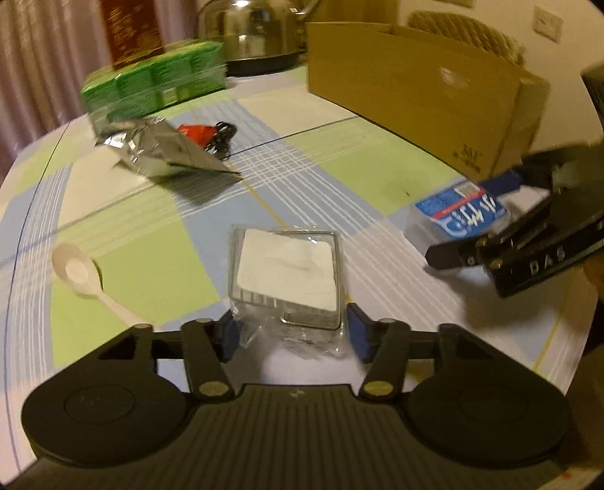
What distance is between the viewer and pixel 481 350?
0.07 m

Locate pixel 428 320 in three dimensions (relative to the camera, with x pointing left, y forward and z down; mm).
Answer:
(-84, 162, 51)

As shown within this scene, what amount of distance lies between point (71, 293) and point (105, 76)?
0.39 meters

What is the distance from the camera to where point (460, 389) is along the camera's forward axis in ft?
0.17

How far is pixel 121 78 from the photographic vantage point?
334 mm

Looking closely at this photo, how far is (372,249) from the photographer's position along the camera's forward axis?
0.20 m

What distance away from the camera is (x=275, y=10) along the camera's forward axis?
45.4 cm

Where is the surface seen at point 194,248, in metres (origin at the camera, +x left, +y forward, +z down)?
(0.080, 0.209, 0.006)

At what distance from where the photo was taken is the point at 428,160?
0.29m

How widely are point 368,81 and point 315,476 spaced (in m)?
0.39

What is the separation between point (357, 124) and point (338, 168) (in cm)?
11.9

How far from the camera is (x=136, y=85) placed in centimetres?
35.9

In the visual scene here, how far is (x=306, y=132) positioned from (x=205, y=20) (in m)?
0.42

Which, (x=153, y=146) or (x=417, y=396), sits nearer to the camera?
(x=417, y=396)

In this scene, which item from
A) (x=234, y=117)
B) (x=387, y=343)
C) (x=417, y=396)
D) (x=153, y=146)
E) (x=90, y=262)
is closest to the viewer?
(x=417, y=396)

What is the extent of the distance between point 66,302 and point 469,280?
0.32 metres

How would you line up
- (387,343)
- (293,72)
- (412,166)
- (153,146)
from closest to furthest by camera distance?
1. (387,343)
2. (153,146)
3. (412,166)
4. (293,72)

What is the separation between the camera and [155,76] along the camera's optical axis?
1.214ft

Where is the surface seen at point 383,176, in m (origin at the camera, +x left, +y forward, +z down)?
(-0.085, 0.266, -0.063)

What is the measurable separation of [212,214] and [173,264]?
58 mm

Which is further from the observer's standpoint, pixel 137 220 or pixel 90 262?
pixel 137 220

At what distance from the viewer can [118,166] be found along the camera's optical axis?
0.30m

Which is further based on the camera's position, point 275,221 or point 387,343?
point 275,221
